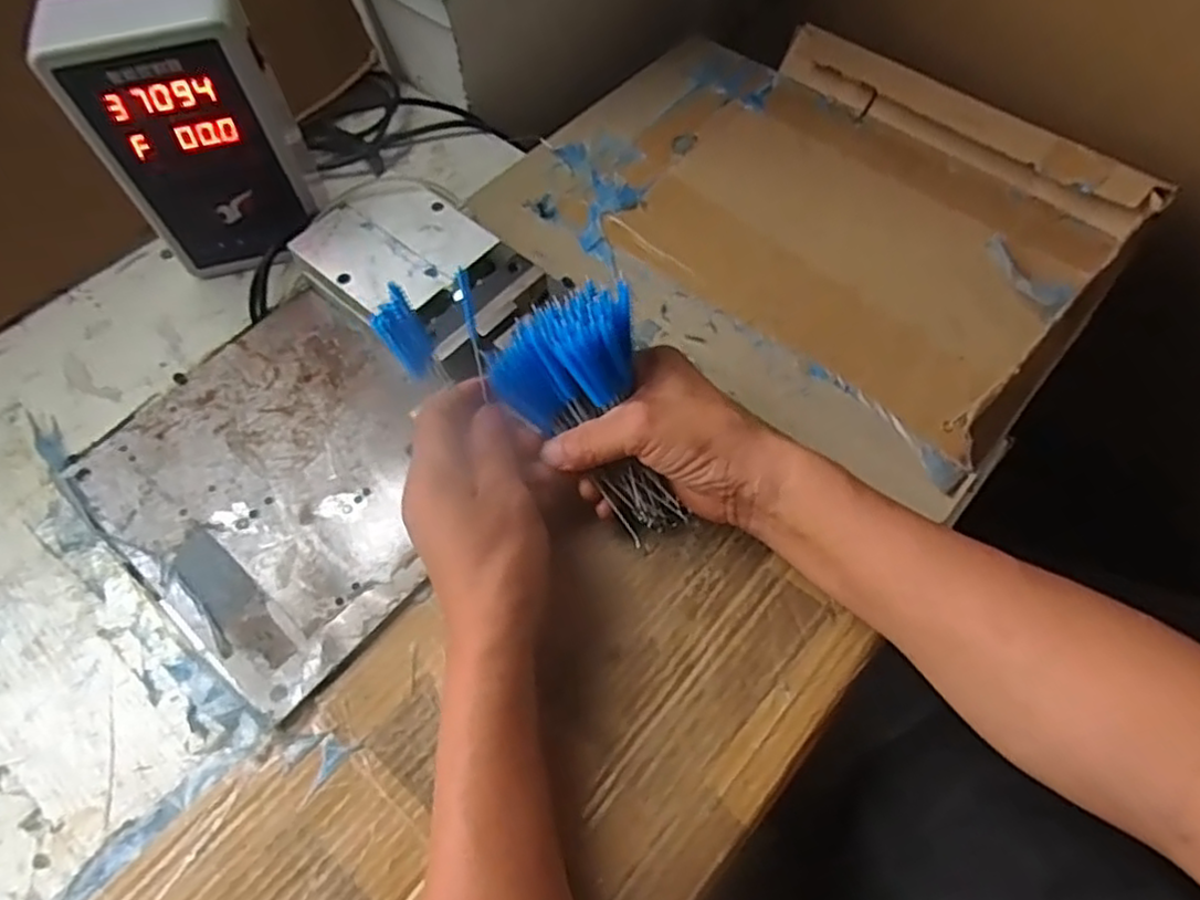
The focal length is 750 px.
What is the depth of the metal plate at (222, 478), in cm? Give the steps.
Edge pixels: (163, 609), (430, 381)
True span ~ 21.8 cm
Span in pixels = sqrt((430 - 163)**2 + (609 - 381)**2) = 351 px
Depth = focal length * true span / span in pixels = 750 * 21.8 / 351 = 46.6 cm
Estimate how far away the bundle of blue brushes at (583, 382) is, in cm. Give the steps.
Edge pixels: (573, 292), (639, 545)
True span ~ 14.4 cm
Span in pixels = sqrt((639 - 573)**2 + (545 - 292)**2) = 261 px
Depth = focal length * true span / span in pixels = 750 * 14.4 / 261 = 41.4 cm
